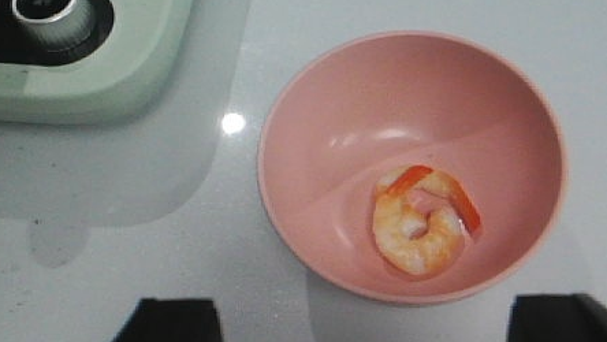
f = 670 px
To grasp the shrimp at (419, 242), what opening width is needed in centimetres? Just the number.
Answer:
5.3
